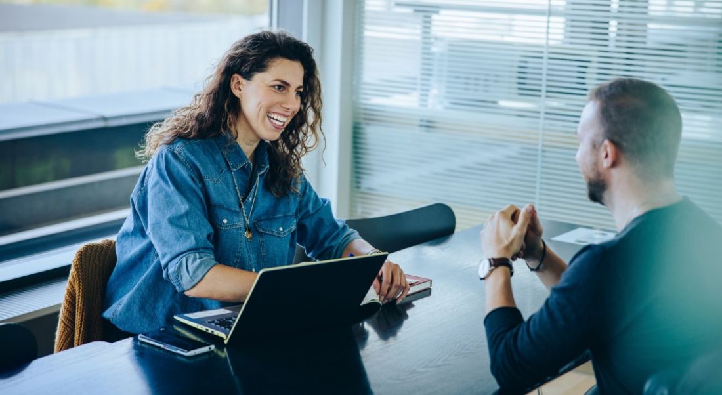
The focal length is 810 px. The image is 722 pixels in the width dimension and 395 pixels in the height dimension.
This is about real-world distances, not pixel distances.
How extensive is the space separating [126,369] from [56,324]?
5.76 ft

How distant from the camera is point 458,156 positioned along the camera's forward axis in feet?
13.8

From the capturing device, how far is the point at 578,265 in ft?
4.67

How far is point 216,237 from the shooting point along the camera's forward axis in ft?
7.13

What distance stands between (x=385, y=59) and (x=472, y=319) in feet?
8.48

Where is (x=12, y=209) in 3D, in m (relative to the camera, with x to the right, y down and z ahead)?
(-1.69, 0.06, 3.92)

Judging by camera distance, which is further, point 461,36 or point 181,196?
point 461,36

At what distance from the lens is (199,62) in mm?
4727

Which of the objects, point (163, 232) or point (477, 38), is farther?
point (477, 38)

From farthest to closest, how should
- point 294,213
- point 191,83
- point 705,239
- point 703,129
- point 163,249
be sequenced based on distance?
point 191,83, point 703,129, point 294,213, point 163,249, point 705,239

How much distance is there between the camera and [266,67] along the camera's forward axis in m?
2.28

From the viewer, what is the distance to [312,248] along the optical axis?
253 cm

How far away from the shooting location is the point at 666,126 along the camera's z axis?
1467 mm

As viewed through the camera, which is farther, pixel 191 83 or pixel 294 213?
pixel 191 83

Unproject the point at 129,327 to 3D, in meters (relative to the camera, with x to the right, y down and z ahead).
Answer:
(-0.61, 0.34, 2.13)

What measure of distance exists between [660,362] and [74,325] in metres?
1.47

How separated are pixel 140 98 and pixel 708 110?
3.44 meters

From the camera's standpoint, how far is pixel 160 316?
83.7 inches

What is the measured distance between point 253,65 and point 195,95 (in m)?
0.21

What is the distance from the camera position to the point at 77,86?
4.10 metres

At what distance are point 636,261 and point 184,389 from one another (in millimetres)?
851

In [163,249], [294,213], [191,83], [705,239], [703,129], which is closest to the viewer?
[705,239]

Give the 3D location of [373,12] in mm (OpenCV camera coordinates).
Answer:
(65, -996, 4332)
